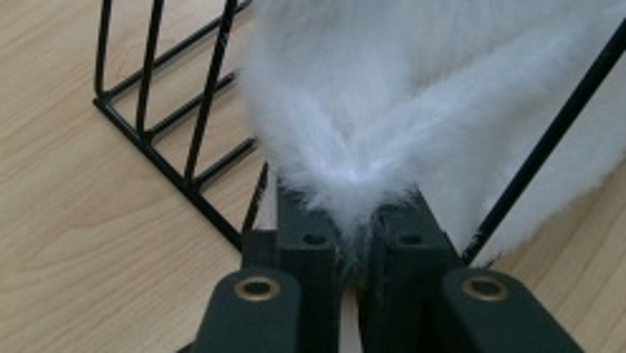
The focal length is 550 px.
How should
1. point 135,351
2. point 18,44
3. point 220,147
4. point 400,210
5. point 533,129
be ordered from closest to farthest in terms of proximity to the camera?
1. point 400,210
2. point 533,129
3. point 135,351
4. point 220,147
5. point 18,44

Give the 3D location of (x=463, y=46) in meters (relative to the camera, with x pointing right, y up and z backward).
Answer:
(0.028, 0.024, -0.104)

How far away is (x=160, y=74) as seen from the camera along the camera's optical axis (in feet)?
0.779

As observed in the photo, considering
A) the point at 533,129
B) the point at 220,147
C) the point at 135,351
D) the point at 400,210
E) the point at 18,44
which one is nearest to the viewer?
the point at 400,210

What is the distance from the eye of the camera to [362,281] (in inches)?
3.69

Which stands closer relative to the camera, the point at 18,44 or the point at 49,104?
the point at 49,104

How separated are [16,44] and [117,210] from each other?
112 mm

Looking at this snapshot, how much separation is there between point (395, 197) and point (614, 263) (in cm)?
13.1

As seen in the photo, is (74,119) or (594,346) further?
(74,119)

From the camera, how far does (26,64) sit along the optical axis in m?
0.243

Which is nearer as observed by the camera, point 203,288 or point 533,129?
point 533,129

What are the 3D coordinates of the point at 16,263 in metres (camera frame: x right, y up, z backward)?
(-0.106, -0.031, -0.190)

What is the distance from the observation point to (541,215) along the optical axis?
0.176 m

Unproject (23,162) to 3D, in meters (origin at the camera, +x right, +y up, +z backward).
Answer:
(-0.116, 0.006, -0.213)

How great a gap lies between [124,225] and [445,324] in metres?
0.153

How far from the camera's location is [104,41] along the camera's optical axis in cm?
21.2

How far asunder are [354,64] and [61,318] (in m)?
0.139

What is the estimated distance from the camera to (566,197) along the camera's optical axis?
0.594 feet

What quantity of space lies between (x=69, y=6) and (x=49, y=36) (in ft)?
0.072

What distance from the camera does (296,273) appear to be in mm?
80

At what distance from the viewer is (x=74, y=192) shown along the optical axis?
0.206 meters

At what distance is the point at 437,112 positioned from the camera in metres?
0.099
